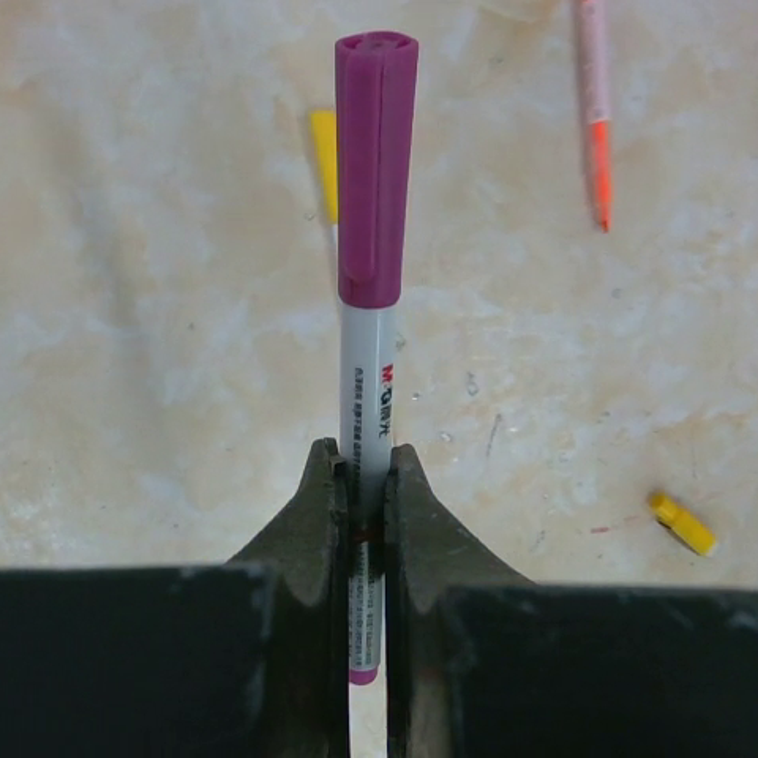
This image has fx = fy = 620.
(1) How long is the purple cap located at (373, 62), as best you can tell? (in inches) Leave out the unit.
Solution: 1.6
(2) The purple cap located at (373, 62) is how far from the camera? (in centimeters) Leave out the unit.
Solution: 8.4
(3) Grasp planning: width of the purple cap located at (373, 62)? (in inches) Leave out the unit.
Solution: 0.4
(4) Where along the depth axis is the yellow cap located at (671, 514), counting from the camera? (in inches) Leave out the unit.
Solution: 11.3
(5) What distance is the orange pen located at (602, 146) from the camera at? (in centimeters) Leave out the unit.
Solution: 25.9
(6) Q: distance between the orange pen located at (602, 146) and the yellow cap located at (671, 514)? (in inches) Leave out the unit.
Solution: 6.7
